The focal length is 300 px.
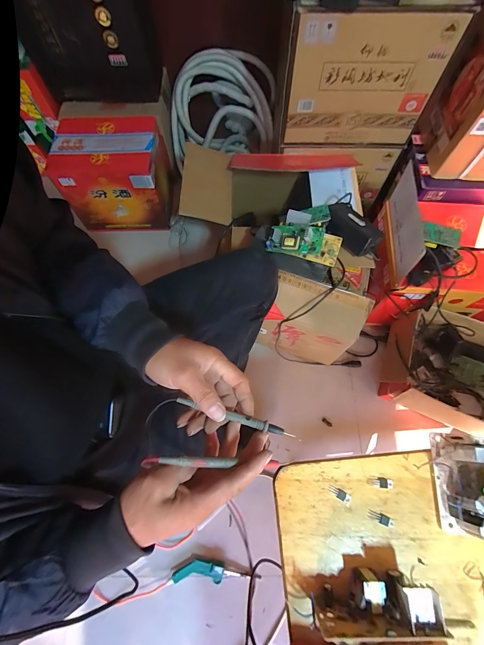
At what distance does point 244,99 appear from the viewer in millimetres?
1068

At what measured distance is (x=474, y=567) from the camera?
34.0cm

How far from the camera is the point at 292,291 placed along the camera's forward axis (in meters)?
0.705

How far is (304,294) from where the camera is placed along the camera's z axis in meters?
0.696

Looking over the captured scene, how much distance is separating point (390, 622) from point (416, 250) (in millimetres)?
726

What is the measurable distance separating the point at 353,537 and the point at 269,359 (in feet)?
2.183

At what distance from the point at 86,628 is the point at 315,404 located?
2.719 feet

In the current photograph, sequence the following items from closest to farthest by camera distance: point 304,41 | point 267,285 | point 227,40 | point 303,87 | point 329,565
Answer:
point 329,565
point 267,285
point 304,41
point 303,87
point 227,40

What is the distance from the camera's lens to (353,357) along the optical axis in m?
0.978

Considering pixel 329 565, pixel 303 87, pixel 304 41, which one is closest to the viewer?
pixel 329 565

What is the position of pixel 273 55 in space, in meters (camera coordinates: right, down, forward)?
(0.107, -0.902, 1.018)

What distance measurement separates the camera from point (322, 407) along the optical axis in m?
0.932

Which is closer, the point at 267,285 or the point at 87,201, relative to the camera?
the point at 267,285

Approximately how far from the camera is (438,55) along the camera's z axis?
27.53 inches

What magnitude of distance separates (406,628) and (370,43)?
39.57 inches

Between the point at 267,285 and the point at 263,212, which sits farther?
the point at 263,212

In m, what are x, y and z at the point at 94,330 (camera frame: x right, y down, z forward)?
(-0.172, 0.009, 0.350)

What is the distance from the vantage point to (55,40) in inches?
33.34

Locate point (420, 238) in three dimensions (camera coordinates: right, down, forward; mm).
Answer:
(447, -210, 751)

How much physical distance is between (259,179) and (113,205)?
515 mm

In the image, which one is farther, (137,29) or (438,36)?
(137,29)

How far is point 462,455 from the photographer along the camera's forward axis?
0.353 meters

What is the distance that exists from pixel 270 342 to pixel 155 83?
0.891m
